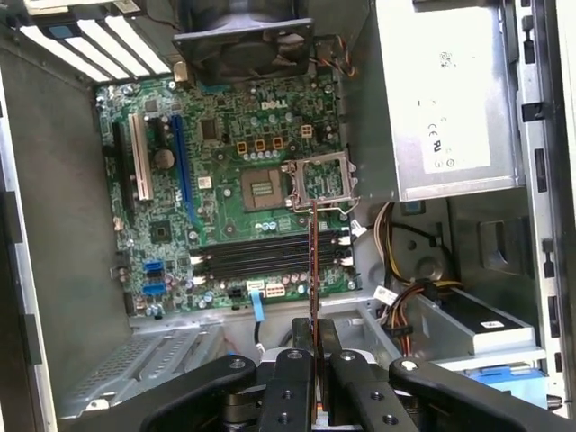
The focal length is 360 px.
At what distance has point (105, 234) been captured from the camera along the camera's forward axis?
356mm

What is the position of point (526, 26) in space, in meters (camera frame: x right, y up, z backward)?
(0.143, 0.117, -0.212)

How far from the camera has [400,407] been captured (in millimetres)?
83

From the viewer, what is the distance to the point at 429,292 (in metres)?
0.315

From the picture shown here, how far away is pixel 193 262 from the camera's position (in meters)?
0.354

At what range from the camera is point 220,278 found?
36.9 centimetres

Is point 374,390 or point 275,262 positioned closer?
point 374,390

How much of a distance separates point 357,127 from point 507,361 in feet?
0.703

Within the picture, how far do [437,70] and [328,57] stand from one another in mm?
125

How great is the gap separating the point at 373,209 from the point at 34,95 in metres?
0.322

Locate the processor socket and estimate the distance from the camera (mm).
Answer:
(320, 181), 368 mm

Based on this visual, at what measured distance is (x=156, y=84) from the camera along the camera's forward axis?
1.195ft

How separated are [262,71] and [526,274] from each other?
0.251m

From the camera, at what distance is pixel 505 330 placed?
0.755 ft

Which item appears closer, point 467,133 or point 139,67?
point 467,133

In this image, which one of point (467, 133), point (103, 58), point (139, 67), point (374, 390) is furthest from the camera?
point (139, 67)

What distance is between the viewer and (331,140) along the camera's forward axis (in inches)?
14.37

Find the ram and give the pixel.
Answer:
[313, 262]

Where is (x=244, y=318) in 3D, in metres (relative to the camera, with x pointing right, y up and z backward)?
(-0.049, -0.108, -0.392)
